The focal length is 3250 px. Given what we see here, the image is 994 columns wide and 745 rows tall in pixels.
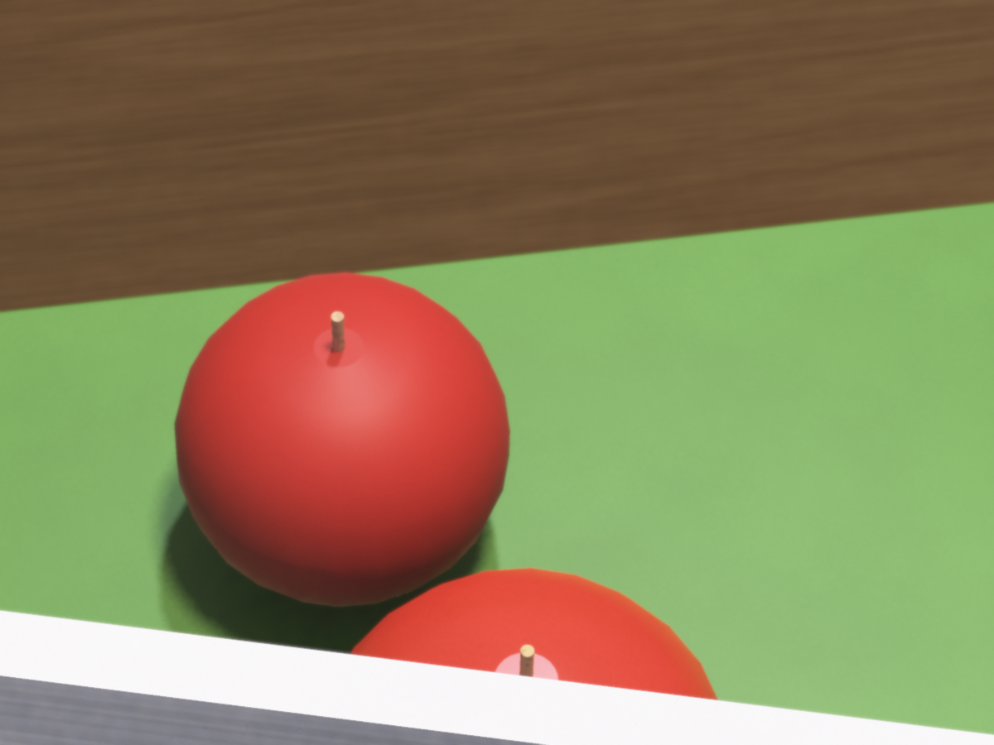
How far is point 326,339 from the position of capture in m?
0.648

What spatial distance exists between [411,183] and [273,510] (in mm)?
415

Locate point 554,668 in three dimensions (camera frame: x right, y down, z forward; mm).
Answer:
(10, 54, 591)

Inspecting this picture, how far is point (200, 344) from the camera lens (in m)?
0.727

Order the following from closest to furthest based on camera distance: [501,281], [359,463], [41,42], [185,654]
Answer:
[185,654], [359,463], [501,281], [41,42]

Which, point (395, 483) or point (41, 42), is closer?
point (395, 483)

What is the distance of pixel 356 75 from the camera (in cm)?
100.3

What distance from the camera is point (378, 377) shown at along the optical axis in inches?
25.37

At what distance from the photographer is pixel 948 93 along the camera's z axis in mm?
1054

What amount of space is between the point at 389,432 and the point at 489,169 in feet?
1.365

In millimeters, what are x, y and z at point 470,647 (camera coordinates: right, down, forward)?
(-5, 50, 595)

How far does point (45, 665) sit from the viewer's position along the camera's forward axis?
480 millimetres

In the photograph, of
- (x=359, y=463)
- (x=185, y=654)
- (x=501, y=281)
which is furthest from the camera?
(x=501, y=281)

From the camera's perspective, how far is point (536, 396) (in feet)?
2.361

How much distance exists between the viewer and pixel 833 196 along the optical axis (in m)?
1.088

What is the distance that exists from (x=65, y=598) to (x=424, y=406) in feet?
0.317

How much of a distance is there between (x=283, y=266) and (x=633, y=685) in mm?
499

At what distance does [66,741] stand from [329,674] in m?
0.044

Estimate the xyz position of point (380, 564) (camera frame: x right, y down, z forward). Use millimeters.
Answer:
(-23, 39, 650)

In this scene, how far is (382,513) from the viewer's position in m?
0.643

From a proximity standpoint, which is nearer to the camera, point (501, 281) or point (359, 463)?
point (359, 463)

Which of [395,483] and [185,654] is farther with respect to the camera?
[395,483]

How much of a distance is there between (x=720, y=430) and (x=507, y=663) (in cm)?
13.8
